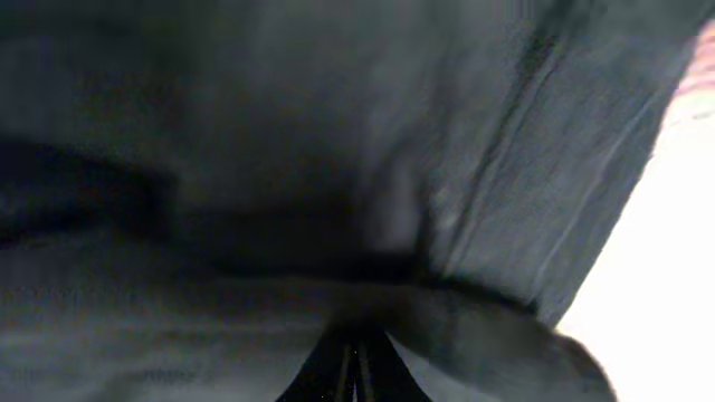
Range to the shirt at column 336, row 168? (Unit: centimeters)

about 9.6 centimeters

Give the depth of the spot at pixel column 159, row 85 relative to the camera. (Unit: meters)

about 0.092 meters

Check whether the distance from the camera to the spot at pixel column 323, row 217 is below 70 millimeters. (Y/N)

N

